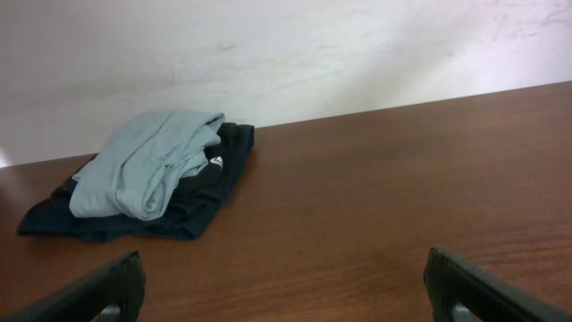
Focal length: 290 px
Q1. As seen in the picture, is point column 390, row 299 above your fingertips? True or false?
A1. False

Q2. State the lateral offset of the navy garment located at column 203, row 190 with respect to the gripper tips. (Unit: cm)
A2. Left: 10.9 centimeters

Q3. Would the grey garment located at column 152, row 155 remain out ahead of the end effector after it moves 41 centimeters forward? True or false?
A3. False

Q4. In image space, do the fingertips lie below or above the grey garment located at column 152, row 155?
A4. Below

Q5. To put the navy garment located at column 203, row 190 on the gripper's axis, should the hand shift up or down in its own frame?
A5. Down

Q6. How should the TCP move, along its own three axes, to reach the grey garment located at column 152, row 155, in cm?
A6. Left: 18.0 centimeters, down: 9.2 centimeters, forward: 28.2 centimeters

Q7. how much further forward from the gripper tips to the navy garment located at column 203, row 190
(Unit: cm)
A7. About 25.5 centimeters

